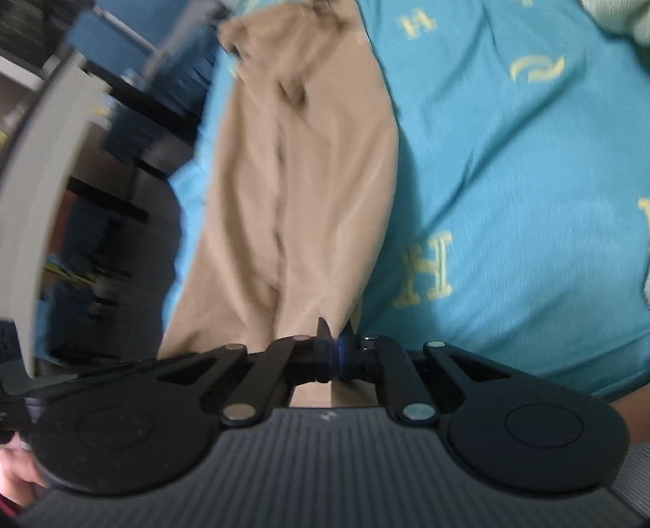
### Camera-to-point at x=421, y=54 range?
26cm.

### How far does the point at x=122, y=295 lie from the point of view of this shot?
143cm.

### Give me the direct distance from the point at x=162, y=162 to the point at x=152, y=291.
76cm.

